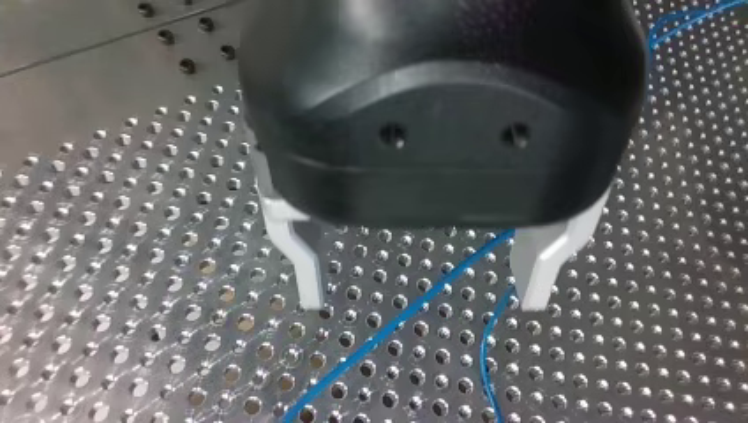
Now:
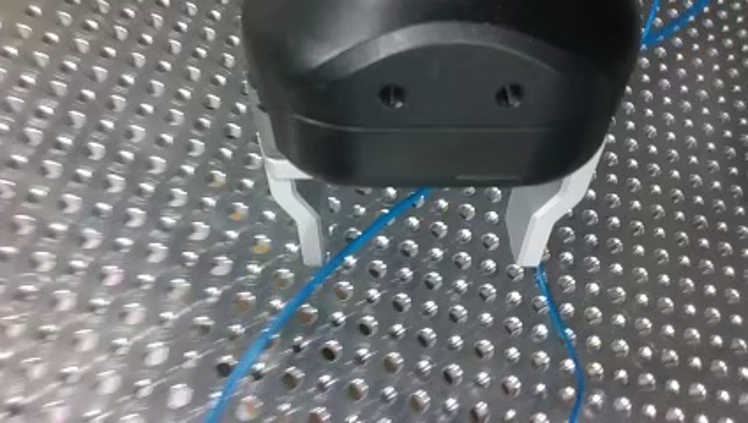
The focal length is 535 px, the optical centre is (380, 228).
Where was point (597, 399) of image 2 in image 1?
out of view
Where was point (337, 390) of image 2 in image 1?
out of view
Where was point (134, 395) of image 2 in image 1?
out of view
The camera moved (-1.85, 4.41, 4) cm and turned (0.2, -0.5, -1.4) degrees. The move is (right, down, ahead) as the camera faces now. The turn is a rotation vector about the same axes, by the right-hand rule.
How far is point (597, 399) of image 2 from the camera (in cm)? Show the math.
In image 1: out of view, so can't triangulate
Depth by eye ≈ 25.5 cm
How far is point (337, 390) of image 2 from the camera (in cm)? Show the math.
In image 1: out of view, so can't triangulate
Depth by eye ≈ 23.1 cm
